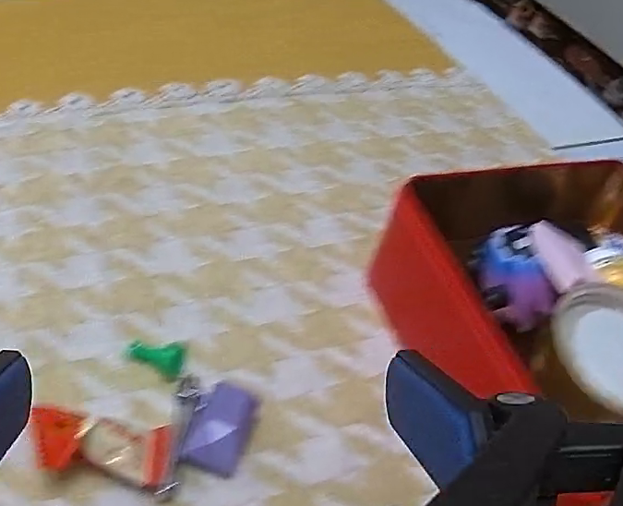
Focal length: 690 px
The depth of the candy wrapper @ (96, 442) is 0.250 metres.
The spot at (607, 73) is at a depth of 2.236 metres.
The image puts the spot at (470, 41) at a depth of 0.627 metres.
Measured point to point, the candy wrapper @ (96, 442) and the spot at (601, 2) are 2.355 metres apart.
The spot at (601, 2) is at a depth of 2.123 metres.
